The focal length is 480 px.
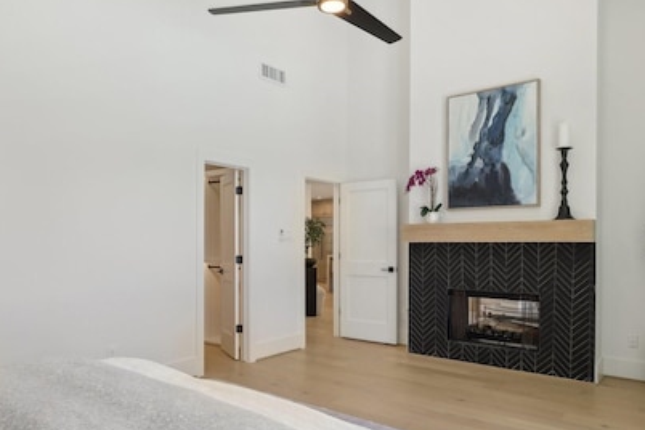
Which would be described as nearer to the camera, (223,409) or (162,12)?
(223,409)

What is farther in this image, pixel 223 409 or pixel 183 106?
pixel 183 106

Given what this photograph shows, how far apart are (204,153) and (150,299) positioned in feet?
4.71

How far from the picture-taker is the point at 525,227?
463cm

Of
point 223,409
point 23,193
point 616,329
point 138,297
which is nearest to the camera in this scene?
point 223,409

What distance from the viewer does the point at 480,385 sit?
4187mm

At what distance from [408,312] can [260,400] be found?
3899mm

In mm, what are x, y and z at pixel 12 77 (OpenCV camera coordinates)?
(-2133, -938, 3245)

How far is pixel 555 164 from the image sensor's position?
4.69 metres

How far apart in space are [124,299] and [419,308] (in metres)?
3.09

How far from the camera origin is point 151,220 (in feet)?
13.3

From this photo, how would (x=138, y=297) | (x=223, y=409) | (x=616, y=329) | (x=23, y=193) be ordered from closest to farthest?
1. (x=223, y=409)
2. (x=23, y=193)
3. (x=138, y=297)
4. (x=616, y=329)

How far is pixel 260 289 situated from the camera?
5028 mm

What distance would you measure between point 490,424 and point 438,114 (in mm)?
3259

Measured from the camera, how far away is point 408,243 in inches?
218

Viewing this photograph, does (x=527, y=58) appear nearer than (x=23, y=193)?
No

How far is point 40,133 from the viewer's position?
337cm

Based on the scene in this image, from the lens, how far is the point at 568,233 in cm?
442

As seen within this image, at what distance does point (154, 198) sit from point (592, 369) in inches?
163

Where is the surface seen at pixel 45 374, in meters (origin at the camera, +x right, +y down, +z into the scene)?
(-1.04, 0.60, 1.72)

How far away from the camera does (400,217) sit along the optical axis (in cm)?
585

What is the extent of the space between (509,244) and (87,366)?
4134 mm

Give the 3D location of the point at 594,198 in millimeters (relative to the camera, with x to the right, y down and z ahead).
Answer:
(2421, -140, 4495)
